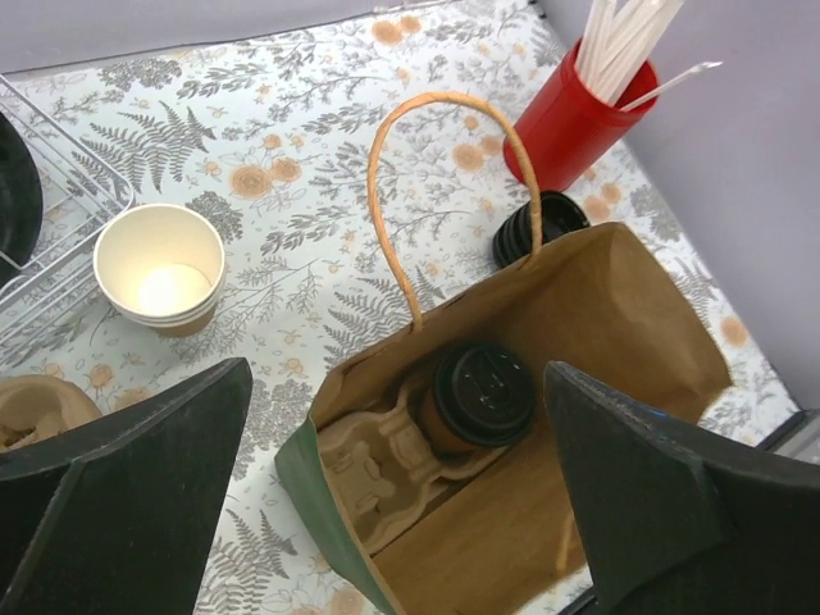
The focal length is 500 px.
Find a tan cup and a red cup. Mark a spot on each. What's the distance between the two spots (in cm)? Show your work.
Tan cup: pixel (158, 255), depth ≈ 38.8 cm
Red cup: pixel (568, 128), depth ≈ 53.3 cm
Difference in the image plane ≈ 39.7 cm
Depth difference = 53.3 - 38.8 = 14.5 cm
Straight-line distance = sqrt(difference in the image plane^2 + depth difference^2) = sqrt(39.7^2 + 14.5^2) = 42.3 cm
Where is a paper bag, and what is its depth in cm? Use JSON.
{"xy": [587, 301], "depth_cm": 32.9}
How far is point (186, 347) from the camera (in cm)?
45.8
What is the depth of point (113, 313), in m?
0.451
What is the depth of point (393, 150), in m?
0.592
